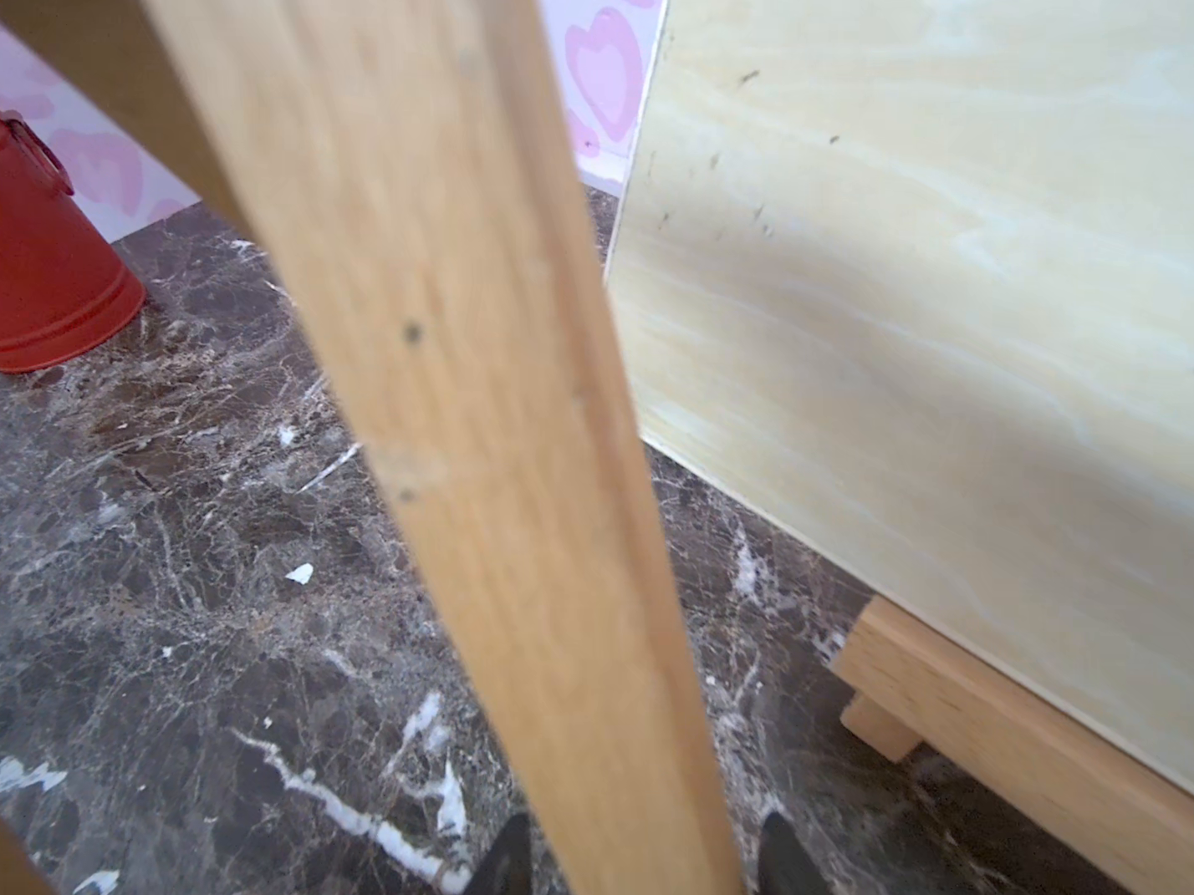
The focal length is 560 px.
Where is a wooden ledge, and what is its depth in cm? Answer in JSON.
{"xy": [1057, 744], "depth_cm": 12.0}
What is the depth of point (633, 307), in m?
0.183
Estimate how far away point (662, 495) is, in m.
0.242
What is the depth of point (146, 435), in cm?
28.9
